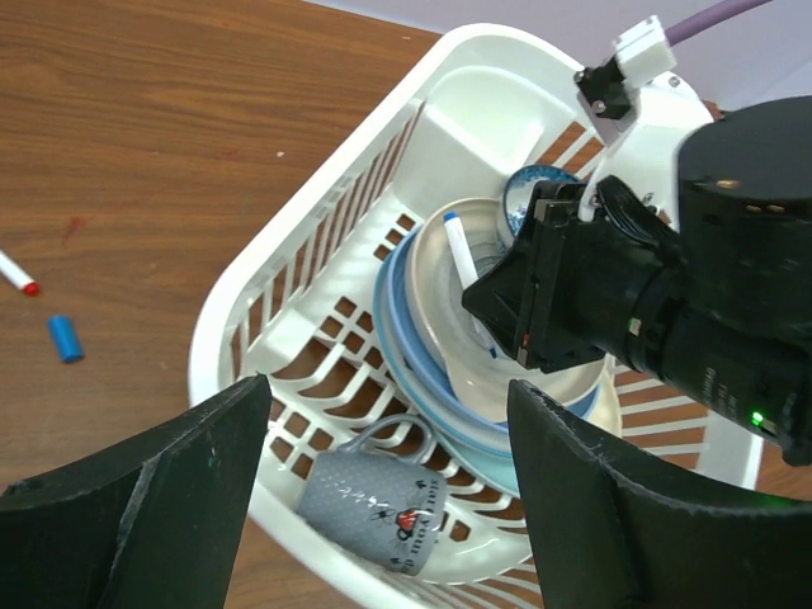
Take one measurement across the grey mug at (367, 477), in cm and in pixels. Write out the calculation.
Physical span ≈ 8.8 cm
Edges: (317, 455), (443, 510)
Span in pixels = √((443 − 317)² + (510 − 455)²) = 137 px
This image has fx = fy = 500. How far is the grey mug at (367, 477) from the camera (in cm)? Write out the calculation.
Distance = focal length × physical span ÷ span in pixels = 500 × 8.8 ÷ 137 = 32.1 cm
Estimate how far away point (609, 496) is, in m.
0.07
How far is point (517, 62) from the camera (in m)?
0.40
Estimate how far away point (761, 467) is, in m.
0.54
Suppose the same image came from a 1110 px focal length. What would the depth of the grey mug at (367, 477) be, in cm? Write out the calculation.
Distance = focal length × physical span ÷ span in pixels = 1110 × 8.8 ÷ 137 = 71.3 cm
